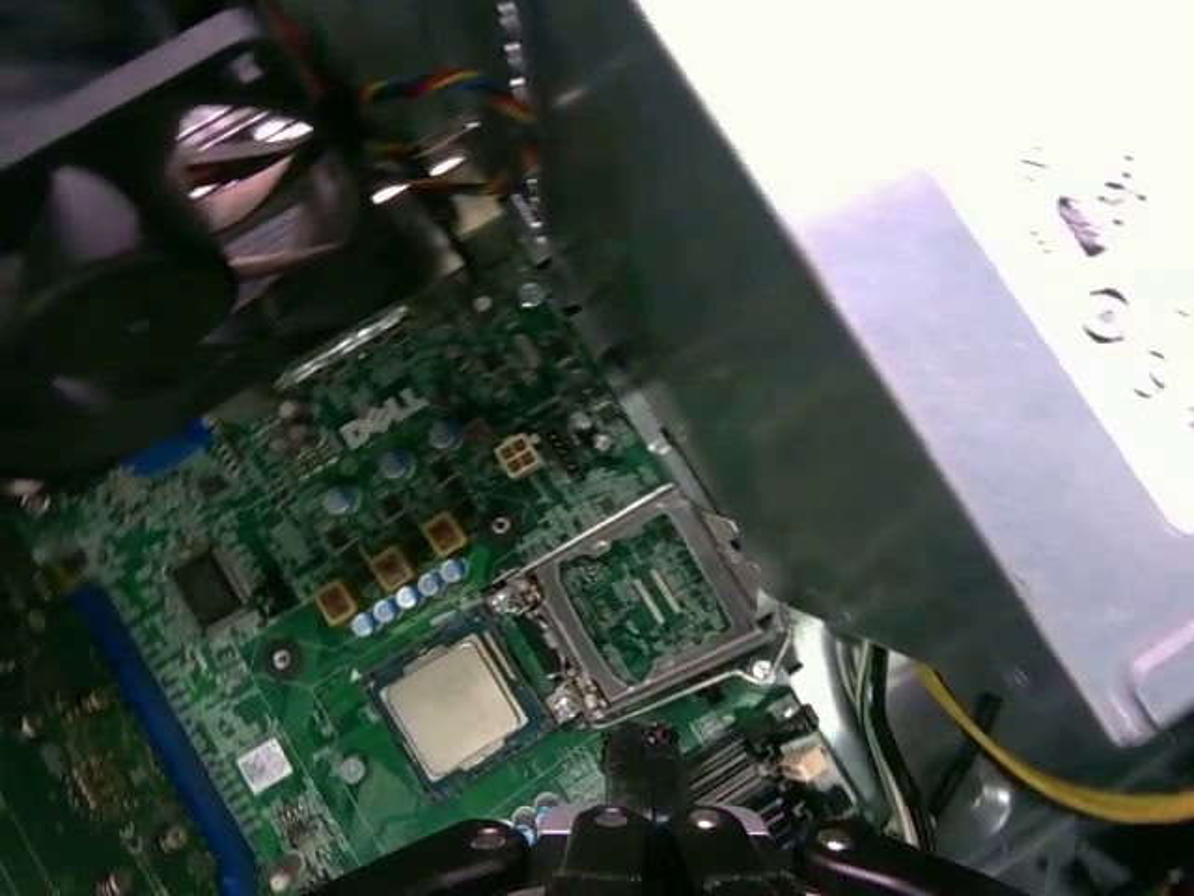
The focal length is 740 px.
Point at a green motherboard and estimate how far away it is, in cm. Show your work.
Pixel: (416, 564)
Endpoints: (187, 731), (658, 463)
Apparent size = √((658 - 187)² + (731 - 463)²) = 542 px
Real size ≈ 15.9 cm
Depth = focal length × real size / apparent size = 740 × 15.9 / 542 = 21.7 cm
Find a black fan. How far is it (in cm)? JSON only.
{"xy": [193, 232], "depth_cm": 12.1}
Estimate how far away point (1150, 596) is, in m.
0.081
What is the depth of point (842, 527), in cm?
12.6
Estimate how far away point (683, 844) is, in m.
0.105
